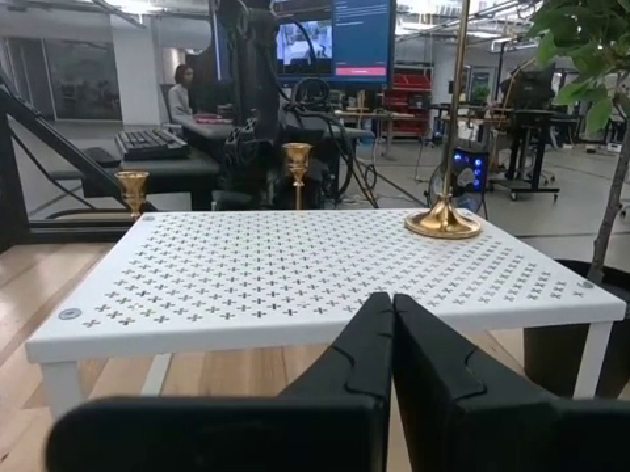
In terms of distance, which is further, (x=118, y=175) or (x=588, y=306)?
(x=118, y=175)

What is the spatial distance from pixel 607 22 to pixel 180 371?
45.5 cm

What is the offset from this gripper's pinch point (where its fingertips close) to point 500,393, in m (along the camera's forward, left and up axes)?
(-0.052, -0.006, -0.003)

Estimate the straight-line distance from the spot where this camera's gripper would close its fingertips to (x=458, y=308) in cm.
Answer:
12.6

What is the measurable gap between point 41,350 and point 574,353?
358 millimetres

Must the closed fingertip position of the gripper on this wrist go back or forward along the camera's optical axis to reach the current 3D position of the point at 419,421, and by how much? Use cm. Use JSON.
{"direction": "back", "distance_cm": 3.4}

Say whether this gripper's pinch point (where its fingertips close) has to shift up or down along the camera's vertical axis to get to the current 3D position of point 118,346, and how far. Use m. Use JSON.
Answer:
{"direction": "down", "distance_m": 0.031}

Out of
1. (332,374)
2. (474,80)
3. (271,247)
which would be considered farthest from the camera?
(474,80)

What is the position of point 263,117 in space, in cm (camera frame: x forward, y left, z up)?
(66.7, 7.8, 18.4)

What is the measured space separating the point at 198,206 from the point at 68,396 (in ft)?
2.842

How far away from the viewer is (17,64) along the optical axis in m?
4.162

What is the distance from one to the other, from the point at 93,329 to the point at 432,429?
182 millimetres

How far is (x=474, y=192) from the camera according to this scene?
4.148 meters

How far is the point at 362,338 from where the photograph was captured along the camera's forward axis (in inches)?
2.99

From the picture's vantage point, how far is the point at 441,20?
4.354m

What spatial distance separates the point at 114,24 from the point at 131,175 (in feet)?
14.607

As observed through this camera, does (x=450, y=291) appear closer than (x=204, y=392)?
Yes

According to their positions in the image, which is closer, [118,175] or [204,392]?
[204,392]

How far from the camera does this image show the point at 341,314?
0.216 m

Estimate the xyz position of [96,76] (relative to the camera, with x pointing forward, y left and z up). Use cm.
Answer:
(425.3, 208.5, 153.3)

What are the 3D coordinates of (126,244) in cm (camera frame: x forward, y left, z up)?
(30.5, 12.9, -0.6)

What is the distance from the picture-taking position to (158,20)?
13.178 feet

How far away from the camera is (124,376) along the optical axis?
395 millimetres

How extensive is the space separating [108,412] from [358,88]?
1.082 m

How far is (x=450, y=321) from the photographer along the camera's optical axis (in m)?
0.215

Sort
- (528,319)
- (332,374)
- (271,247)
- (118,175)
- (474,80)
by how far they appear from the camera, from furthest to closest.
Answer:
(474,80)
(118,175)
(271,247)
(528,319)
(332,374)

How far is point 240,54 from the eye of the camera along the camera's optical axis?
0.651 metres
